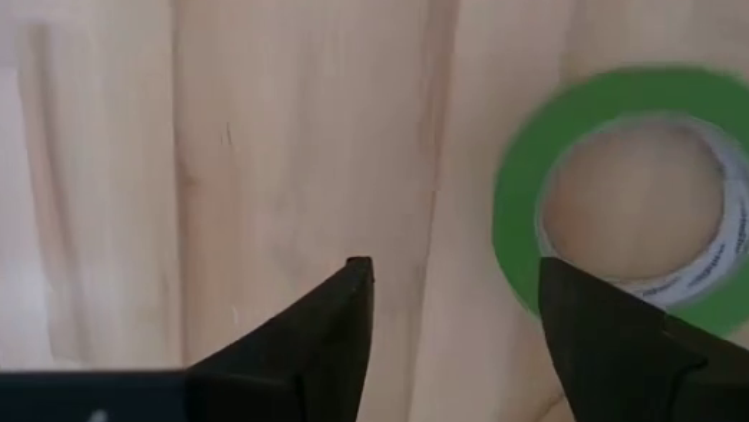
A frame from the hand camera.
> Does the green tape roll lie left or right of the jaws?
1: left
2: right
2: right
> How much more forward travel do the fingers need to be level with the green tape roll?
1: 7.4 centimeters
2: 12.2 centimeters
1: 7.4 centimeters
